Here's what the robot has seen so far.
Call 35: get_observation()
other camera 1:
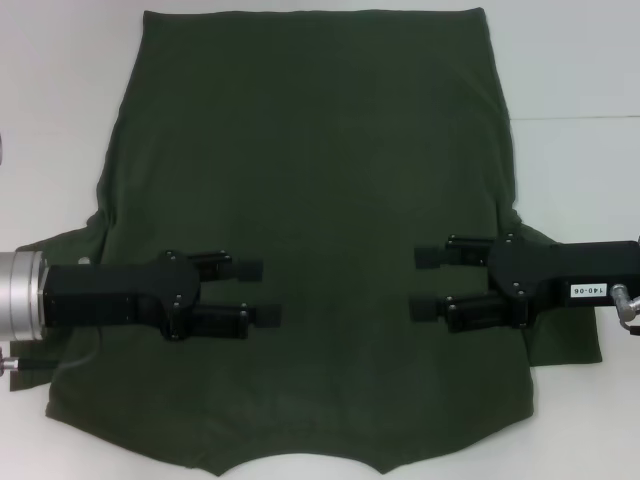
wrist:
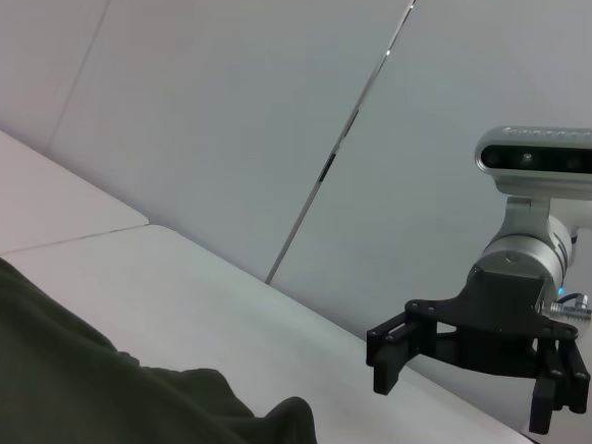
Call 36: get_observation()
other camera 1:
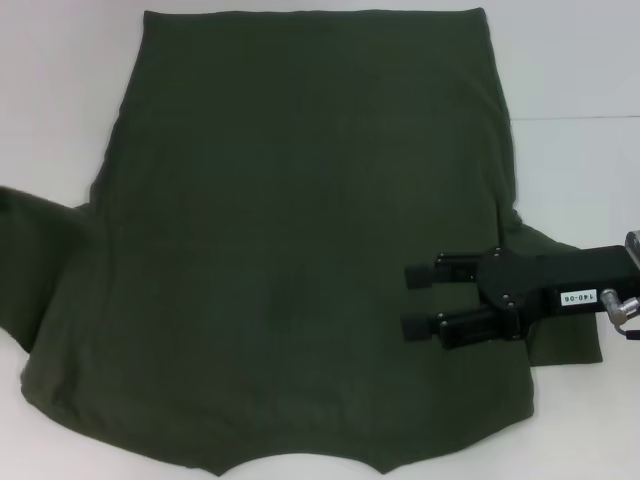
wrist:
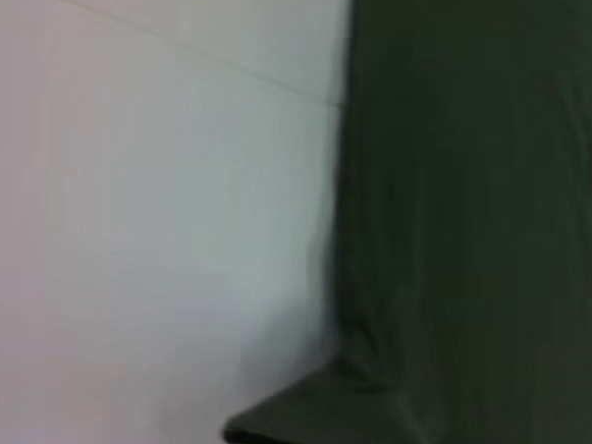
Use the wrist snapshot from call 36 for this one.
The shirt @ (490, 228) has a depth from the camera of 0.416 m.
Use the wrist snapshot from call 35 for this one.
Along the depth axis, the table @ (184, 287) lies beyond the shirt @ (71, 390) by 0.252 m.
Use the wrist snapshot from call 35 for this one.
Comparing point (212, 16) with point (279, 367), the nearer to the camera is point (279, 367).
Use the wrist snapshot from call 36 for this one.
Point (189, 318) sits 0.288 m from the camera.
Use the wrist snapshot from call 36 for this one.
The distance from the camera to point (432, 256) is 0.380 m.
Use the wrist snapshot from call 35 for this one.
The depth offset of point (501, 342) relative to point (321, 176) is -0.385 m.
